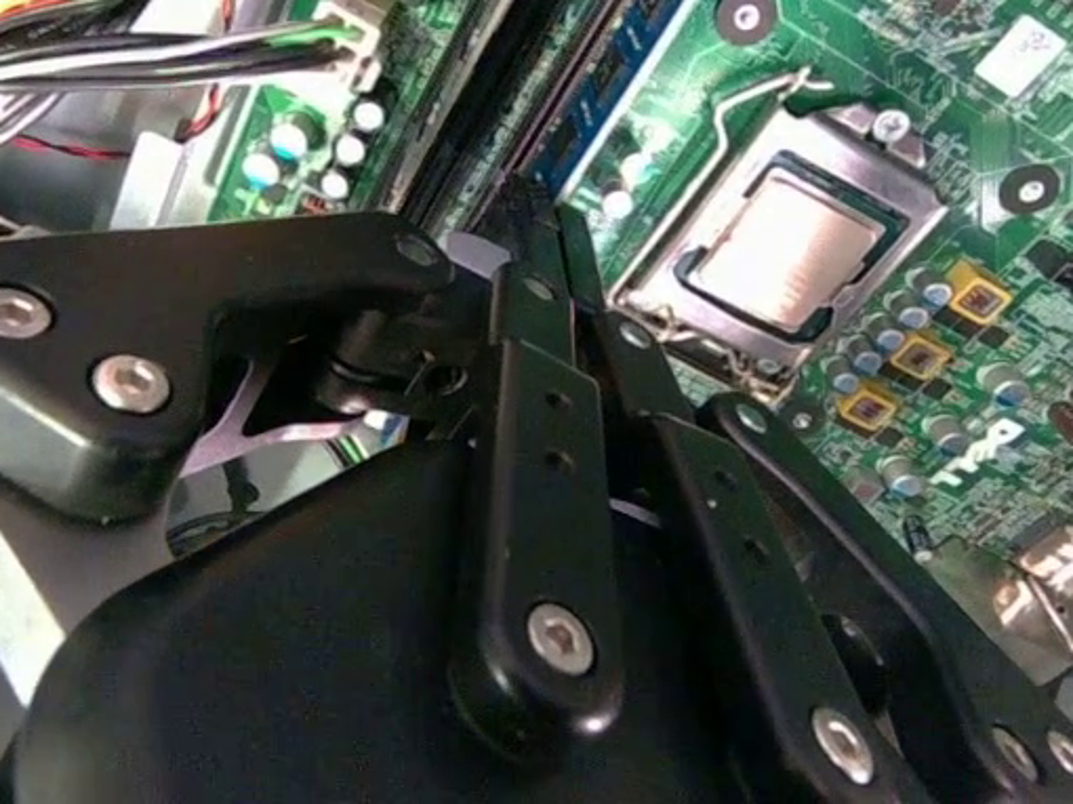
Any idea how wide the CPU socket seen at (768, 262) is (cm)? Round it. Approximately 6 centimetres.
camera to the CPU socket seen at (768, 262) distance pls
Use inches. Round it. 7 inches from the camera.
